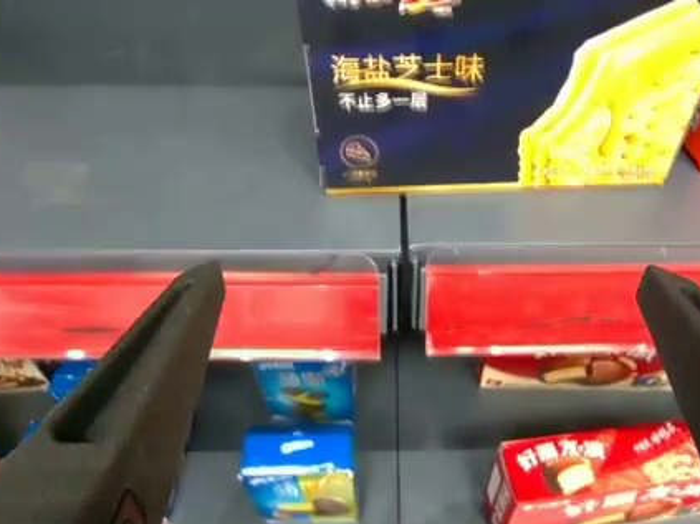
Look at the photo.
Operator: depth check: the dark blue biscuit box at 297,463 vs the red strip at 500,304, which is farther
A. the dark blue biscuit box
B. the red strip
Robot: A. the dark blue biscuit box
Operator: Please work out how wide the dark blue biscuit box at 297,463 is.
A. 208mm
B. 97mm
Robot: B. 97mm
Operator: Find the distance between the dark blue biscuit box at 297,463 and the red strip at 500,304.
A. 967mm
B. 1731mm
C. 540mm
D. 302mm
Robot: D. 302mm
